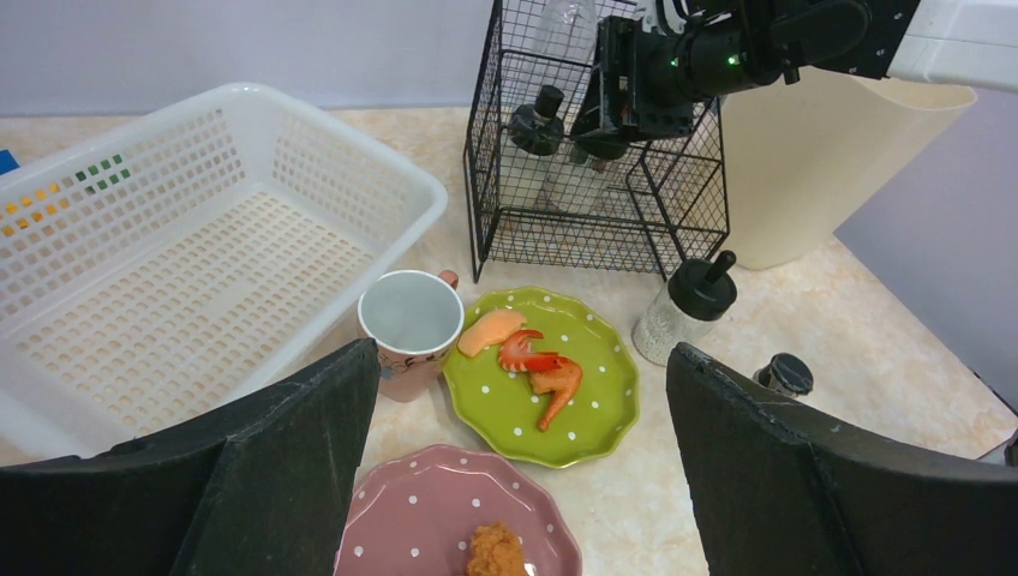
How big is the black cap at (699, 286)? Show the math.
Real span: about 6.4 cm
Opposite edges: (669, 287), (735, 285)
Span in the image = sqrt((735 - 669)^2 + (287 - 285)^2) = 66 px
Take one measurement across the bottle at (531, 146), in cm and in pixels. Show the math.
Real span: about 5.5 cm
Opposite edges: (503, 136), (552, 155)
Span in the image = sqrt((552 - 503)^2 + (155 - 136)^2) = 53 px
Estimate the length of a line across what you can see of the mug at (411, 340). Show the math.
Real span: about 11.3 cm
Opposite edges: (411, 270), (411, 400)
Span in the image = 400 - 270 = 130 px
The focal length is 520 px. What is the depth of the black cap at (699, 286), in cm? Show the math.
Depth = focal length * real span / span in the image = 520 * 6.4 / 66 = 50.4 cm
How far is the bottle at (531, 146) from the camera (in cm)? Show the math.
Depth = focal length * real span / span in the image = 520 * 5.5 / 53 = 54.0 cm
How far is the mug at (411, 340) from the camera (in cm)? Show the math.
Depth = focal length * real span / span in the image = 520 * 11.3 / 130 = 45.2 cm
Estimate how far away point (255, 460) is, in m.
0.082
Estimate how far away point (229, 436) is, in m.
0.081
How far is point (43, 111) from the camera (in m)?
0.585
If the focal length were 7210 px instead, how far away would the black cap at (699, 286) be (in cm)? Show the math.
Depth = focal length * real span / span in the image = 7210 * 6.4 / 66 = 699.2 cm
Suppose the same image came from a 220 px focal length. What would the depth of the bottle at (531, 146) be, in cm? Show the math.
Depth = focal length * real span / span in the image = 220 * 5.5 / 53 = 22.8 cm
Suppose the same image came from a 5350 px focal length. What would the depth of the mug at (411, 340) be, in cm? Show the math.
Depth = focal length * real span / span in the image = 5350 * 11.3 / 130 = 465.0 cm
